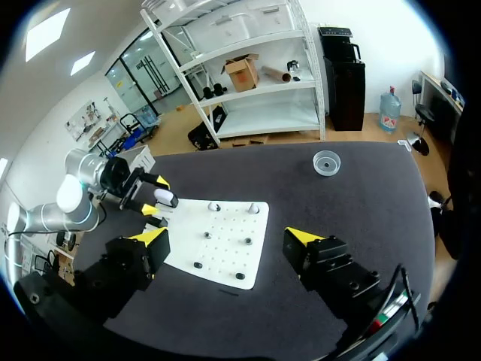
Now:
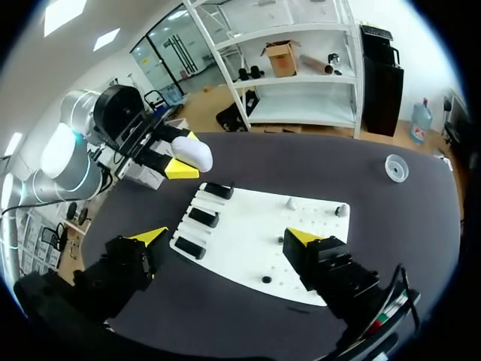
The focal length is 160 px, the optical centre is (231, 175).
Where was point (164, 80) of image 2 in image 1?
[139, 102]
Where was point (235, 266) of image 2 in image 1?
[178, 257]
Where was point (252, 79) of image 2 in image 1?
[216, 96]
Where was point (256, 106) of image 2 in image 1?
[224, 121]
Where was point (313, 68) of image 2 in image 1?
[272, 78]
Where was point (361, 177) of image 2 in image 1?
[285, 177]
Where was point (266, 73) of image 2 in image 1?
[229, 89]
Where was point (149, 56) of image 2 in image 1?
[124, 78]
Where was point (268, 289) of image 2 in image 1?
[201, 273]
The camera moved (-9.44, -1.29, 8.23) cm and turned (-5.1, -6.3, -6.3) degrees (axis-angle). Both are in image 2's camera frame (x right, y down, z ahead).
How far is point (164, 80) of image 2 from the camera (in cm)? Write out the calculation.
Same point in image 1: (139, 102)
Lens distortion: too large to triangulate
Depth: about 362.5 cm
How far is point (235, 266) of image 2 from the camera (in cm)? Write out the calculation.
Same point in image 1: (178, 257)
Lens distortion: too large to triangulate
Depth: about 21.4 cm
